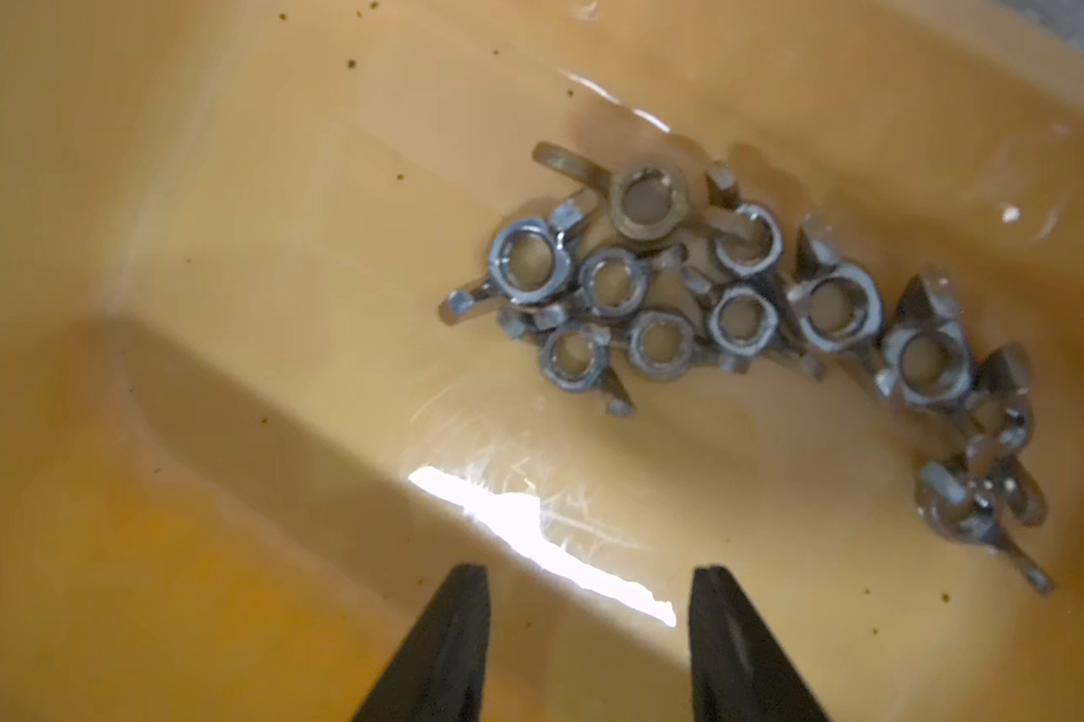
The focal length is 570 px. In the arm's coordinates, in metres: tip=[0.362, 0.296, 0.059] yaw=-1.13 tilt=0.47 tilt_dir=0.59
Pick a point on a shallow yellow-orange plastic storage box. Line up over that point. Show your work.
Shallow yellow-orange plastic storage box: at (198, 38)
Going straight down, the gripper lands at: (604, 506)
Gap right in the picture ≈ -0.098 m
Gap up in the picture ≈ 0.104 m
Picture right, in the arm's axes = (cos(yaw), sin(yaw)) = (cos(-1.13), sin(-1.13)) = (0.427, -0.904)
Picture up, in the arm's axes = (-sin(yaw), cos(yaw)) = (0.904, 0.427)
Move = gap right · picture right + gap up · picture up = -0.098 · (0.427, -0.904) + 0.104 · (0.904, 0.427) = (0.052, 0.133) m
New position = tip + move = (0.362, 0.296) + (0.052, 0.133) = (0.414, 0.429) m
Length of the move = √(0.052² + 0.133²) = 0.143 m
Lined up to begin with (within 0.02 m)? 0.143 ≥ 0.02, so no
